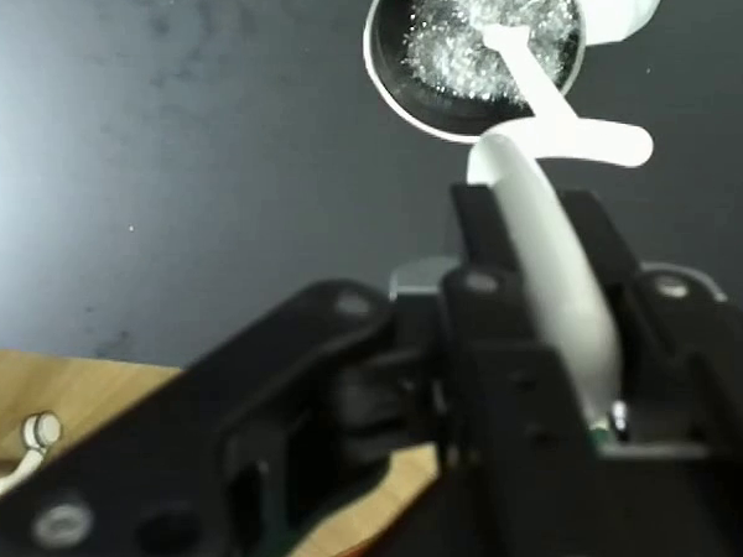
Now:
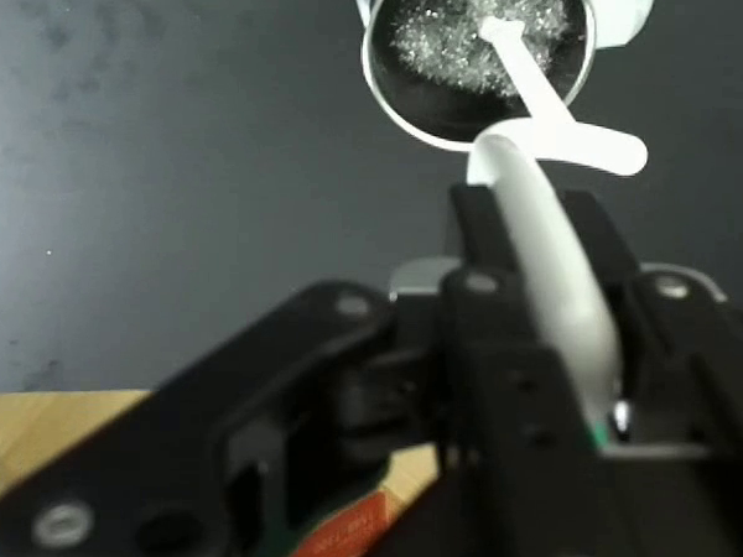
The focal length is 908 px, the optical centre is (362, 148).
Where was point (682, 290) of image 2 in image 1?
on the gripper
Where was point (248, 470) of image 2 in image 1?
on the gripper
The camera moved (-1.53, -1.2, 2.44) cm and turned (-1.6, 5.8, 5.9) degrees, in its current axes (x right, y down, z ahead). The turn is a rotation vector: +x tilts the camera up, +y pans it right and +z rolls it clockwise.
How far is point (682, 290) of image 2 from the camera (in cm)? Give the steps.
Match in image 1: it moves with the camera, so can't triangulate
Depth by eye ≈ 12.7 cm
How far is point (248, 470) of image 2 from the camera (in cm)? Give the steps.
Match in image 1: it moves with the camera, so can't triangulate
Depth by eye ≈ 9.7 cm
